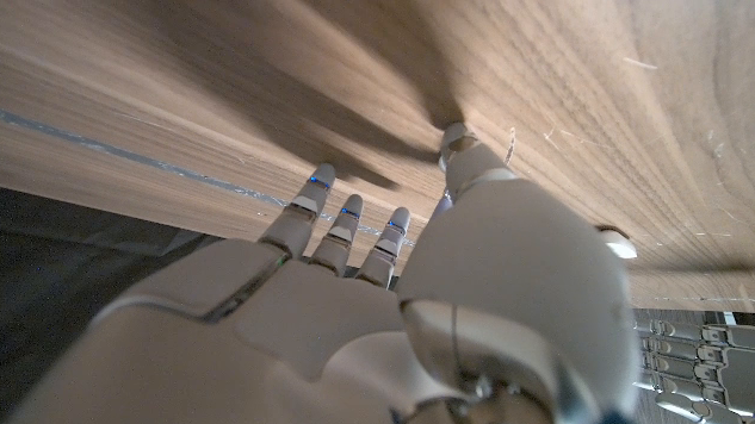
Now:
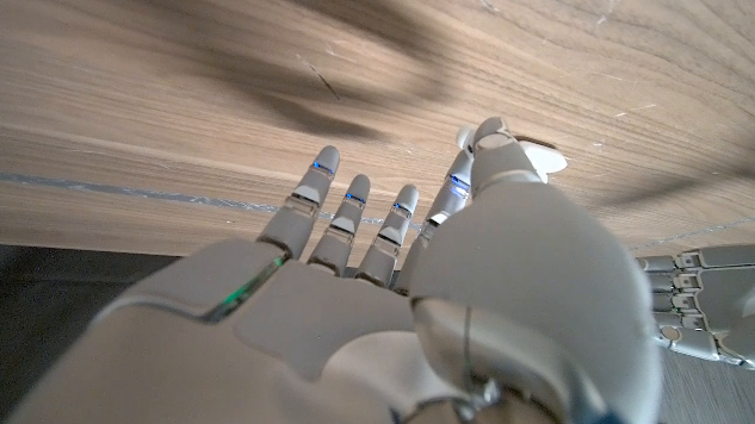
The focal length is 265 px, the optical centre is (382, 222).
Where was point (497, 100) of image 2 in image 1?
[625, 203]
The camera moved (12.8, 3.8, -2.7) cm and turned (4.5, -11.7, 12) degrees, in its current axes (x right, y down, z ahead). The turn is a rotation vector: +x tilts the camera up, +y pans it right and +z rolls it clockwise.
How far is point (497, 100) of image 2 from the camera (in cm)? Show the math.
Same point in image 1: (625, 203)
Lens distortion: small, but non-square pixels can throw off triangulation
Depth ≈ 18.3 cm
